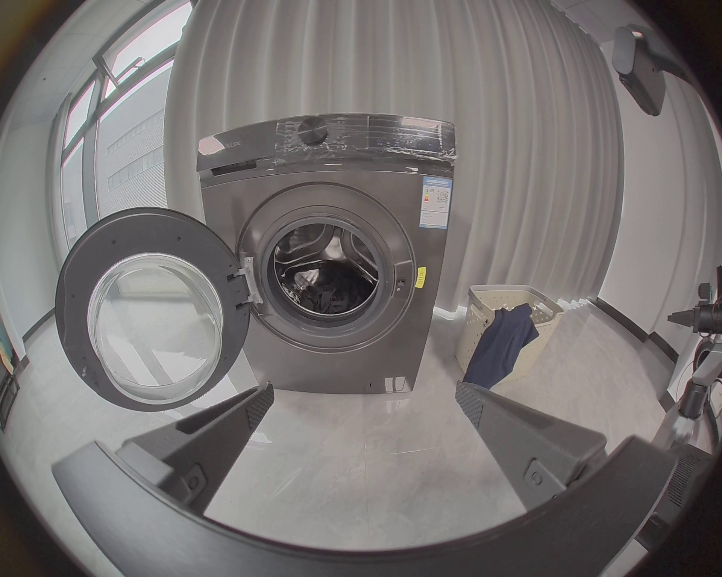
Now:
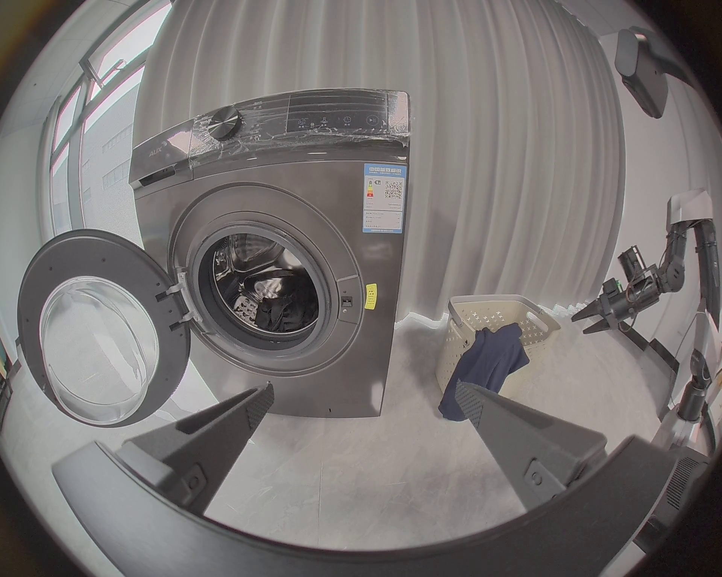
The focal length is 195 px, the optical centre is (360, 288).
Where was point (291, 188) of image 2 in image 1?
[368, 190]
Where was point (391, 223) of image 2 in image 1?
[440, 221]
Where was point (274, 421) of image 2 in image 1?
[315, 400]
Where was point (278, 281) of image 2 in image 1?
[315, 272]
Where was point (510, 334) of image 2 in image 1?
[523, 312]
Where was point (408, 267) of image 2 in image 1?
hidden
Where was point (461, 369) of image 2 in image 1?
[482, 345]
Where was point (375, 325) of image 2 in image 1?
[422, 301]
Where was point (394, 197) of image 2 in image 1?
[443, 202]
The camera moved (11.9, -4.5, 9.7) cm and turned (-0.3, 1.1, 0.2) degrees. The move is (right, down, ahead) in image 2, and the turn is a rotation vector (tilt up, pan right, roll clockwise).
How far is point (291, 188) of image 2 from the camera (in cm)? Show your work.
Same point in image 1: (368, 190)
Lens distortion: too large to triangulate
Depth: about 28.4 cm
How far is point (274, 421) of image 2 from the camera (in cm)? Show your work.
Same point in image 1: (315, 400)
Lens distortion: too large to triangulate
Depth: about 56.4 cm
